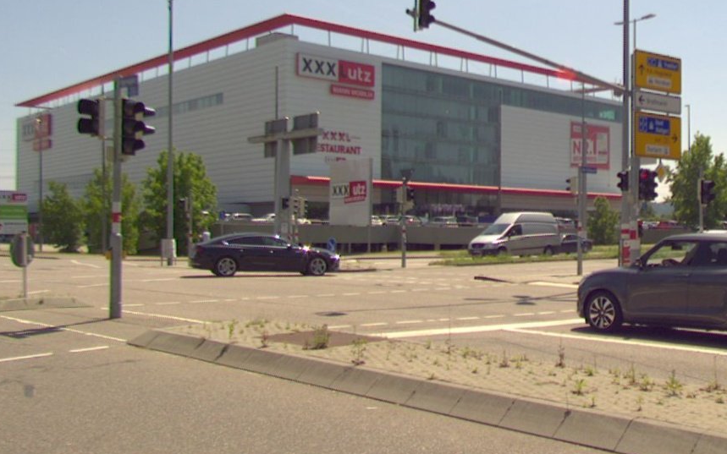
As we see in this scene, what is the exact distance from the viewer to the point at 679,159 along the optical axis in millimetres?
22373

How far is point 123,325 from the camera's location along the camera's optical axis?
41.4 feet

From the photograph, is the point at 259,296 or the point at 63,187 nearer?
the point at 259,296

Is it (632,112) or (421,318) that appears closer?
(421,318)

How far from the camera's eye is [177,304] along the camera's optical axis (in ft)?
56.4

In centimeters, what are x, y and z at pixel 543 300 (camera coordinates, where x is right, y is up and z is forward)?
(409, -163, 1879)

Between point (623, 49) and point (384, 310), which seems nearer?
point (384, 310)

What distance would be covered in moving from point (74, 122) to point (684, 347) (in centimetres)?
914

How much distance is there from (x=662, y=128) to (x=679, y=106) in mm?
983

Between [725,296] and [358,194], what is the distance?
46022 millimetres

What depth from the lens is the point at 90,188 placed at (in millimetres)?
76819

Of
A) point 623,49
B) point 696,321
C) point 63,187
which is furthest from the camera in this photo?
point 63,187

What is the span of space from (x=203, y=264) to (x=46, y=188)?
62930mm

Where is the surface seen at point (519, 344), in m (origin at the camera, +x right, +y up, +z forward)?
(1.96, -1.43, 10.39)

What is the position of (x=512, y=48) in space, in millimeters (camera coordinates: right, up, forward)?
(3373, 3929, 18759)

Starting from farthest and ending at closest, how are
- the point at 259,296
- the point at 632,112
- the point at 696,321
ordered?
the point at 632,112
the point at 259,296
the point at 696,321

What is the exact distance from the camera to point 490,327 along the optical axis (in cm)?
1262

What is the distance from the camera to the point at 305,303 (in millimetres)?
17343

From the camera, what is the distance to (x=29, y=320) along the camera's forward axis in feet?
45.2

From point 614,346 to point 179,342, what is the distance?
5.10 m

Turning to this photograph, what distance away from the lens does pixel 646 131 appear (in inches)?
854

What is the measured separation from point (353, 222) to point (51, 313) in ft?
137

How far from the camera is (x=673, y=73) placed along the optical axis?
22.3m
